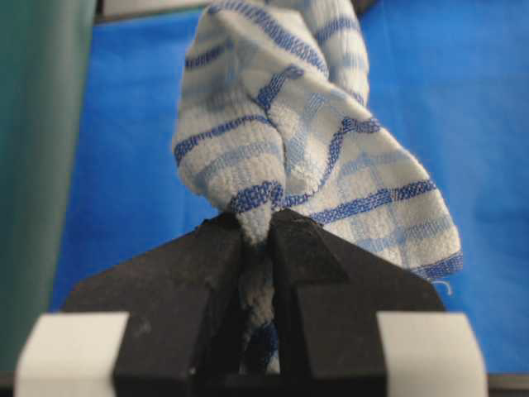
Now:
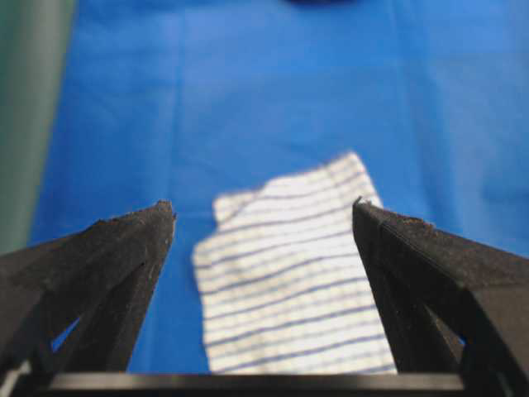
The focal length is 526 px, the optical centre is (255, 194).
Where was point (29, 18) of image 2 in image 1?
[51, 54]
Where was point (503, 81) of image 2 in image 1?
[492, 105]
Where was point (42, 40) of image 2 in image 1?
[63, 73]
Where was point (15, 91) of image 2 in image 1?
[40, 122]
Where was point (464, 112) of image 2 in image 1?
[456, 135]
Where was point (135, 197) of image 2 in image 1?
[152, 218]
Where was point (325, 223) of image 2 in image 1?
hidden
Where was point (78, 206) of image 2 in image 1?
[100, 227]
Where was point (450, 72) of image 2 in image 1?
[443, 97]
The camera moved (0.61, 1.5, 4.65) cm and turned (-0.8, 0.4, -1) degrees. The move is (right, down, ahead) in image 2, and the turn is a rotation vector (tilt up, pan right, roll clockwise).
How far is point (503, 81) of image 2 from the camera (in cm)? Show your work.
Same point in image 1: (492, 105)
Lens distortion: small
Without the rotation = (492, 105) rotated by (0.8, -0.4, 1) degrees = (490, 102)
Shift in y = 102 - 81 = 21 px
Pixels from centre = 102 - 194 = -92 px
Depth = (focal length * move down - pixels from centre * move ahead) / shift = (526 * 1.5 - (-92) * 4.65) / 21 = (789 - (-427.8)) / 21 = 1216.8 / 21 = 57.9 cm
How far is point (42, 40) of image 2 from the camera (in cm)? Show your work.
Same point in image 1: (63, 73)
Lens distortion: small
Without the rotation = (63, 73) rotated by (0.8, -0.4, 1) degrees = (60, 62)
Shift in y = 62 - 40 = 22 px
Pixels from centre = 62 - 194 = -132 px
Depth = (focal length * move down - pixels from centre * move ahead) / shift = (526 * 1.5 - (-132) * 4.65) / 22 = (789 - (-613.8)) / 22 = 1402.8 / 22 = 63.8 cm
